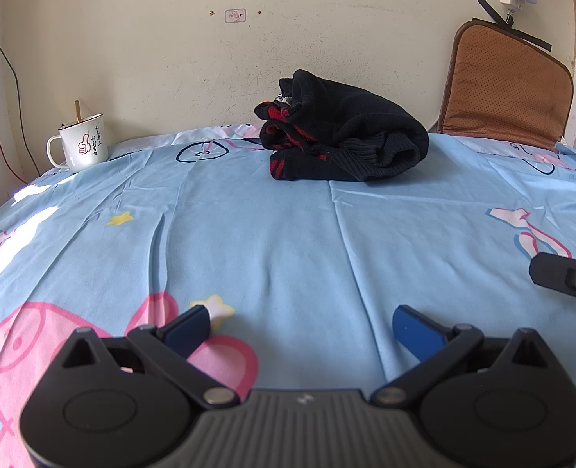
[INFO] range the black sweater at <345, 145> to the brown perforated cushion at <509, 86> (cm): 40.1
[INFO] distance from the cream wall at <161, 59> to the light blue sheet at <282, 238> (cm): 40.1
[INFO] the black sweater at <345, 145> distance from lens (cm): 28.7
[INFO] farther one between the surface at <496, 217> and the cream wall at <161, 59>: cream wall at <161, 59>
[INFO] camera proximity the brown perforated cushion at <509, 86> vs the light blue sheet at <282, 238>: light blue sheet
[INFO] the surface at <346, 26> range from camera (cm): 36.5
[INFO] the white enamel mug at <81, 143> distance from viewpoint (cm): 36.9
